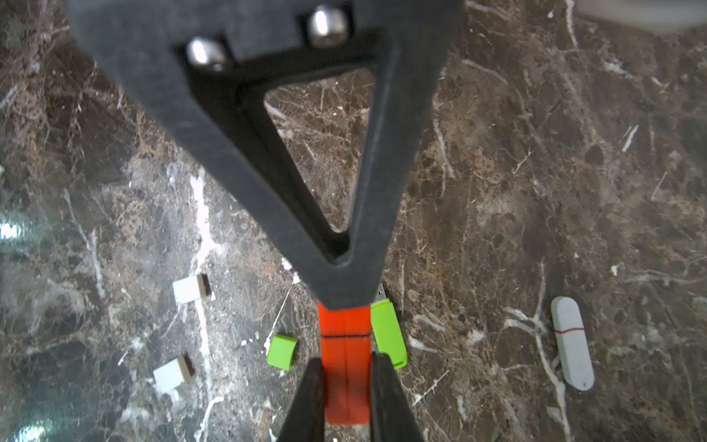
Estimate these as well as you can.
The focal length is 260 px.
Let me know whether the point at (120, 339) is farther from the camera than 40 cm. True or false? False
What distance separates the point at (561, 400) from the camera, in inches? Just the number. 7.6
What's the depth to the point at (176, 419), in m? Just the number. 0.180
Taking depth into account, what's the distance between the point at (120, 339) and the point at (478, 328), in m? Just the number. 0.260
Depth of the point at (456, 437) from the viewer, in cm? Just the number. 18.6
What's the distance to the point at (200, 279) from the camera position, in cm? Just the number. 18.9
